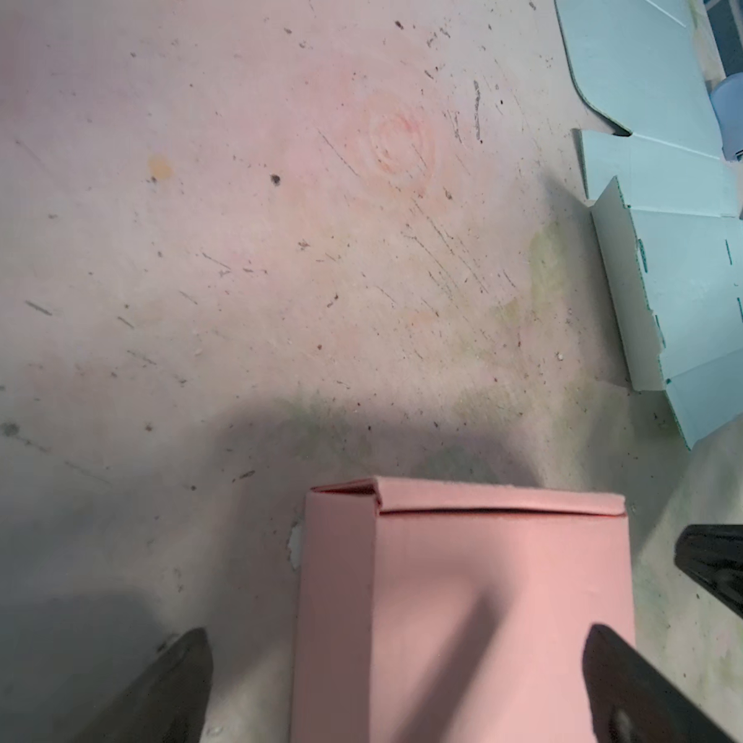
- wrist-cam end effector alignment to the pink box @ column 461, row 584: 1.8 cm right, 0.5 cm up.
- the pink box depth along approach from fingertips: 1.2 cm.
